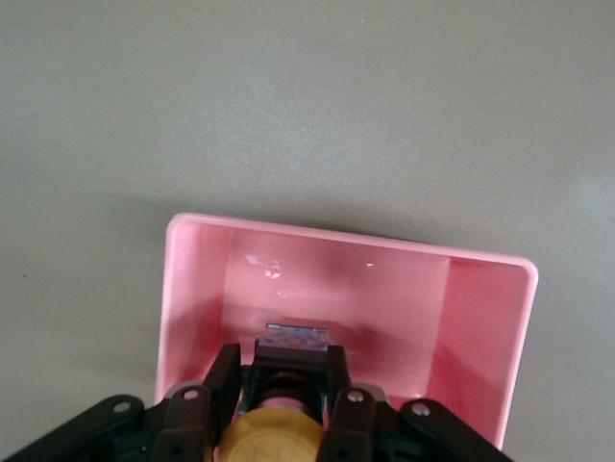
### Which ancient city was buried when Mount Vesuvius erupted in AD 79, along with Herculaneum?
Pompeii

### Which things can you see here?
An open pink box, a gripper and a plain grey surface.

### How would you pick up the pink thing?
Pinch one side wall at the rim.

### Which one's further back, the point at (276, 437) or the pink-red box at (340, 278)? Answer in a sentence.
Between the point at (276, 437) and the pink-red box at (340, 278), the object deeper in the scene is the pink-red box.

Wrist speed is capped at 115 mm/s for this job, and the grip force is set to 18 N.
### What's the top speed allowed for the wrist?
115 mm/s

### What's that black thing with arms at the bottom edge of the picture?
It looks like the robot's own gripper, with a round yellow part in the middle.

